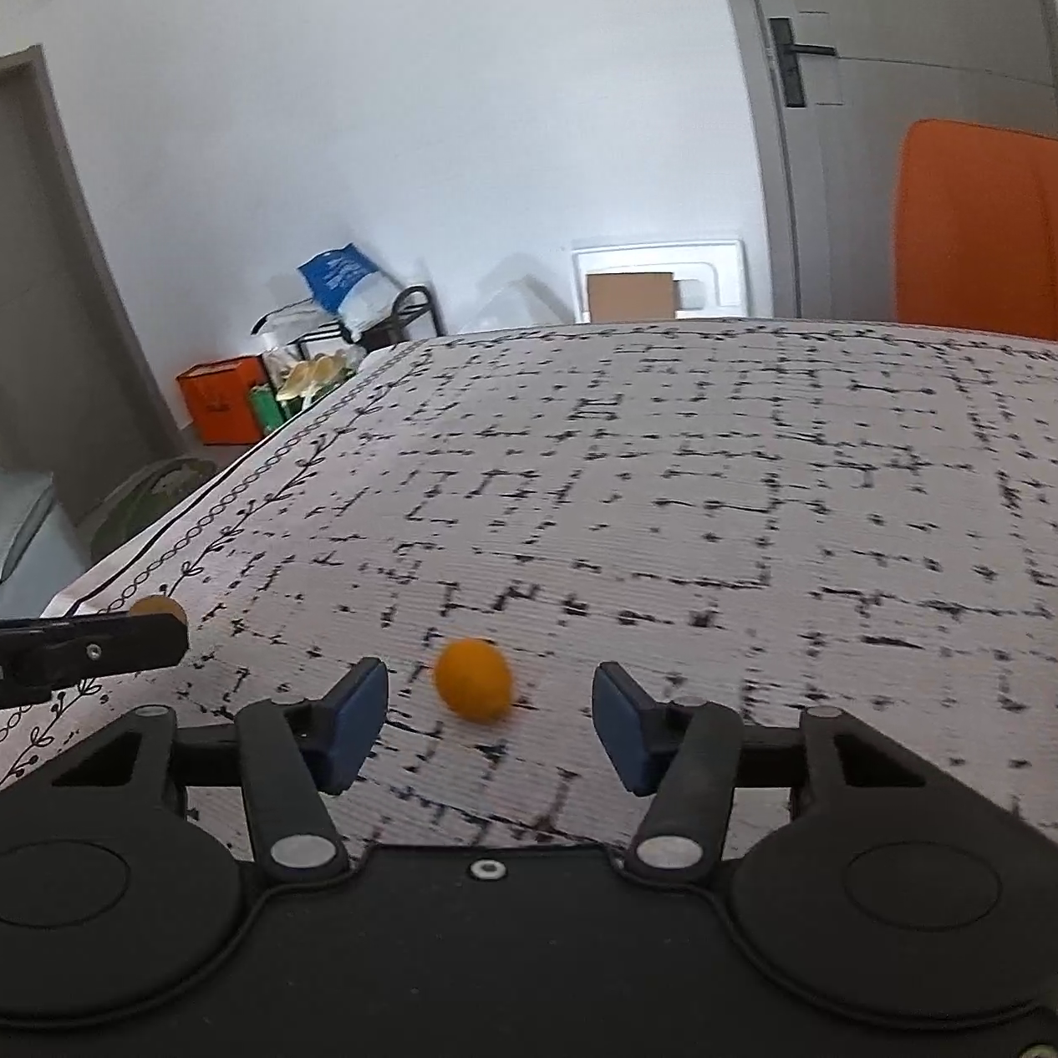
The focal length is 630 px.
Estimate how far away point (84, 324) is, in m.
2.148
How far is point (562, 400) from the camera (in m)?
0.362
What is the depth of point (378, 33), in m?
1.375
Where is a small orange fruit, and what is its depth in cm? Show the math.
Position in the image: (472, 679)
Endpoints: (473, 638), (473, 720)
Size in the image = 720 - 638 = 82 px
True size ≈ 2.6 cm
Depth = focal length * true size / size in the image = 630 * 2.6 / 82 = 20.0 cm
